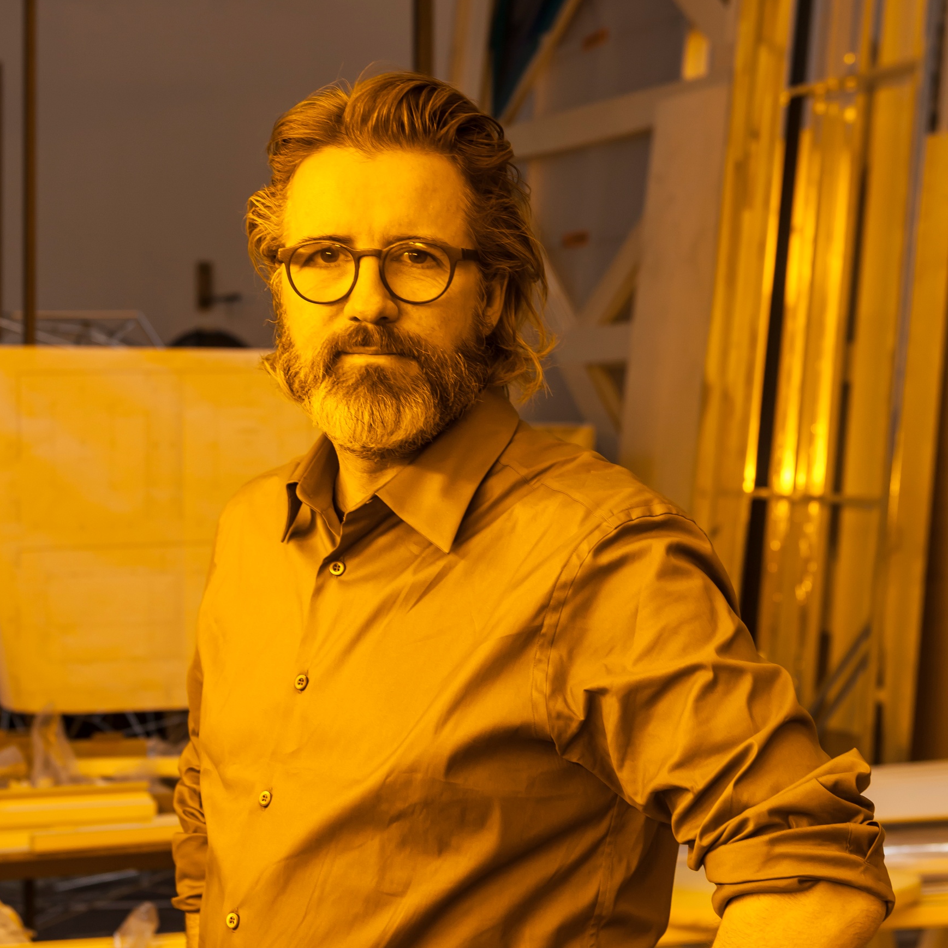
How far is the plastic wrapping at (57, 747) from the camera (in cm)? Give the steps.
Endpoints: (55, 712), (55, 785)
Real size ≈ 13.1 cm
Size in the image = 785 − 712 = 73 px
Focal length ≈ 1550 px
Distance from the camera = focal length × real size / size in the image = 1550 × 13.1 / 73 = 278.2 cm
